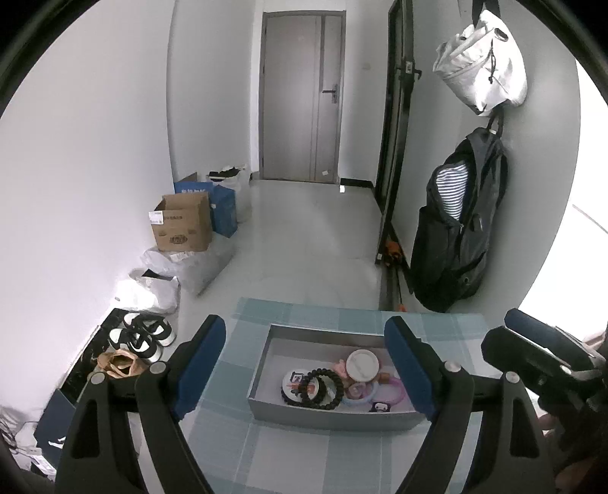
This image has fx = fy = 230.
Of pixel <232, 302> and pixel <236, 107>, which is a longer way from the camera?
It would be pixel <236, 107>.

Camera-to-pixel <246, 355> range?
I'd estimate 11.0 in.

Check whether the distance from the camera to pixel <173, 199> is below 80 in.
yes

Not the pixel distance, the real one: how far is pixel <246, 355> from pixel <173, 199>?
My estimate is 39.1 in.

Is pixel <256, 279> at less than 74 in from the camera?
yes

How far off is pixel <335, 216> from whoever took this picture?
I'd say 66.5 in.

